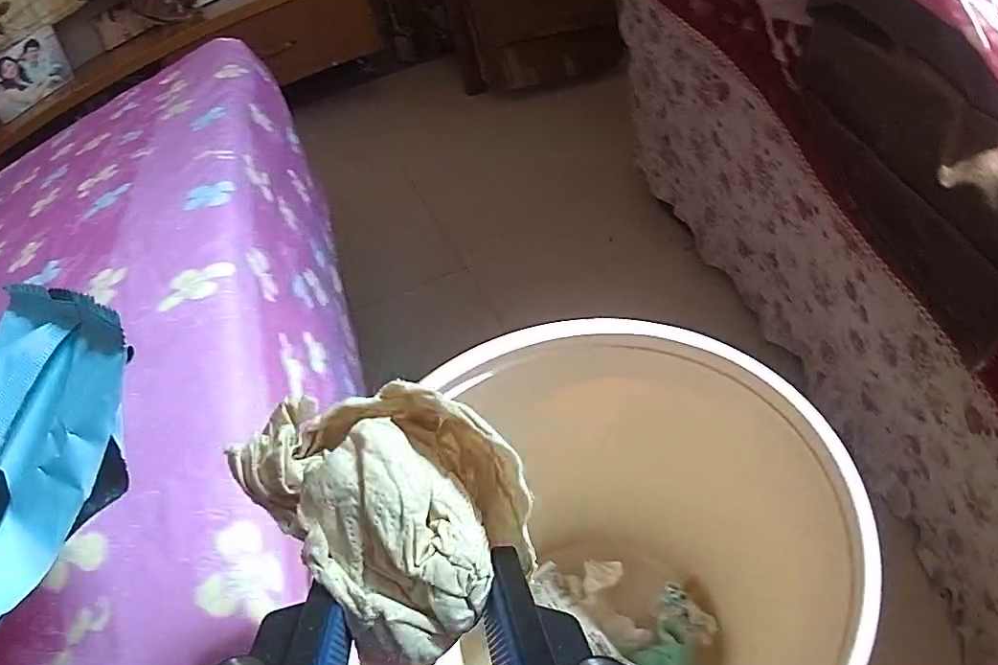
1. If you pull the round cream bin at (787, 455) toward the centre of the photo, on which side of it are you, left or right?
Left.
2. Gust hitting the round cream bin at (787, 455) on its centre-facing side: would it move right or left in the photo?
Right.
